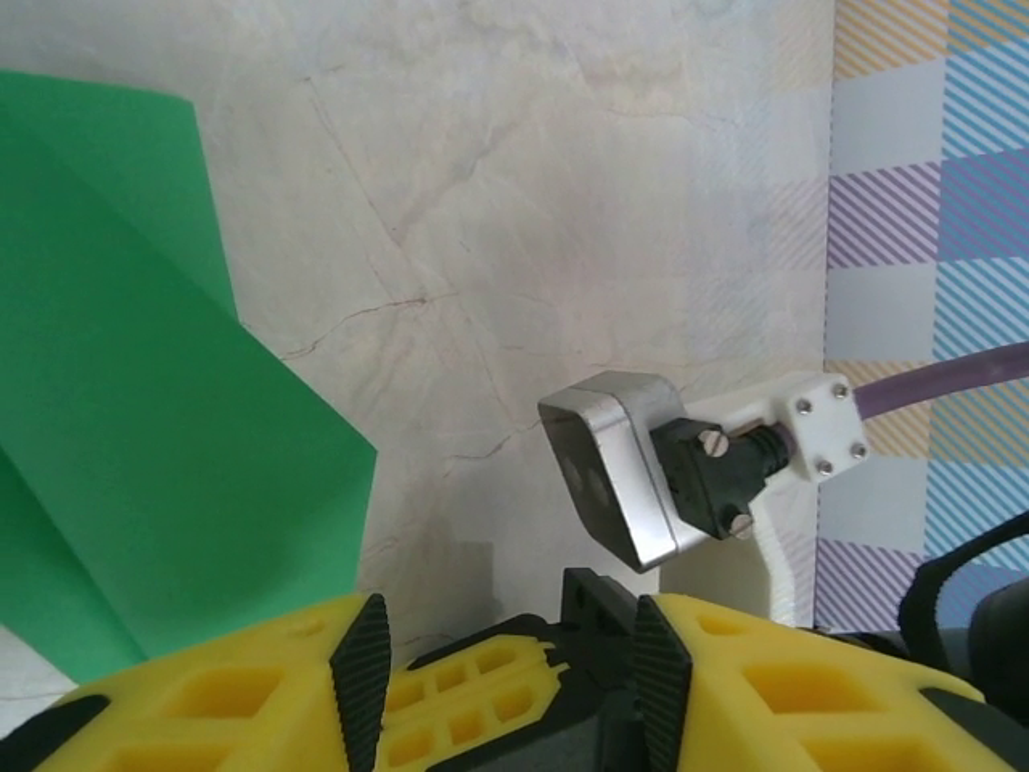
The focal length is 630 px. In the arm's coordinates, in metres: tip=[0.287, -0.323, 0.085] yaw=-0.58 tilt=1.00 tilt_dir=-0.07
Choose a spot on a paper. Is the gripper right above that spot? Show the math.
Paper: pixel (147, 404)
Where the gripper would land: (257, 553)
Offset right in the picture ≈ -0.021 m
Offset up in the picture ≈ 0.033 m
Picture right, in the arm's axes = (cos(yaw), sin(yaw)) = (cos(-0.58), sin(-0.58)) = (0.836, -0.548)
Picture up, in the arm's axes = (-sin(yaw), cos(yaw)) = (0.548, 0.836)
Move = offset right * picture right + offset up * picture up = -0.021 * (0.836, -0.548) + 0.033 * (0.548, 0.836) = (0.001, 0.039) m
New position = tip + move = (0.287, -0.323) + (0.001, 0.039) = (0.288, -0.284) m
Length of the move = sqrt(0.001^2 + 0.039^2) = 0.039 m
Lined up (within 0.02 m)? 0.039 >= 0.02, so no
